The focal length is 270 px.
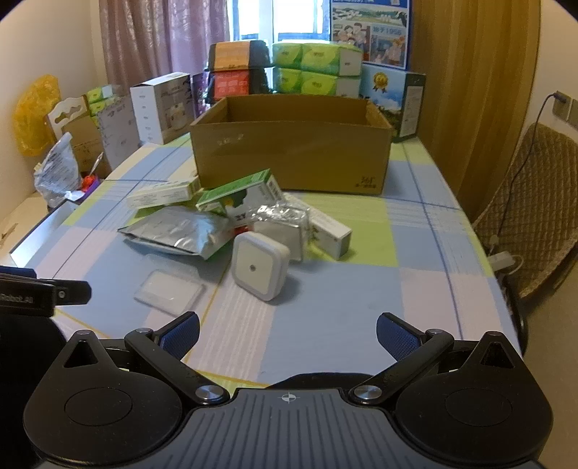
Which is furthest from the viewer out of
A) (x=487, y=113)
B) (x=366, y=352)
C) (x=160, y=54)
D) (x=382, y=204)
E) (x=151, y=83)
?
(x=160, y=54)

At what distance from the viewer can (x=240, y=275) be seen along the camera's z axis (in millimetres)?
309

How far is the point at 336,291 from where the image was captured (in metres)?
0.313

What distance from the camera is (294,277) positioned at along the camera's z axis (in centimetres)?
32.9

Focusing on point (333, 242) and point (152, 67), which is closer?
point (333, 242)

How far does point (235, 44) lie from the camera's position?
0.559 m

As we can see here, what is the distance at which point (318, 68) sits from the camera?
0.547m

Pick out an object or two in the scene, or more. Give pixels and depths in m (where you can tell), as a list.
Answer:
- crinkled clear wrapper (282, 224)
- padded chair (531, 202)
- open cardboard box (293, 152): 0.421 m
- white square night light (260, 265): 0.292 m
- long white box (163, 193): 0.400 m
- silver foil pouch (181, 231): 0.319 m

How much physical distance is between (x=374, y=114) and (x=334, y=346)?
43.8 cm

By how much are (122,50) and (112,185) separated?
138.4cm

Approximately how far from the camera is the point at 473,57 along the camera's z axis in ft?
1.878

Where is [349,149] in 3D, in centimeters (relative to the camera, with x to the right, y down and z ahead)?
(10.3, -16.1, 41.5)

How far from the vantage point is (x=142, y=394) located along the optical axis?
50mm

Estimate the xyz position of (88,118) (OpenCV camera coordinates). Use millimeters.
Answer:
(-973, -636, 944)

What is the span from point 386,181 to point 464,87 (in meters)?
0.616

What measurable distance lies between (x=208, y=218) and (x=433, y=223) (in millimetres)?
354

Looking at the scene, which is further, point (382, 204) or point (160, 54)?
point (160, 54)

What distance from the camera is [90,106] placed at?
1.082 m
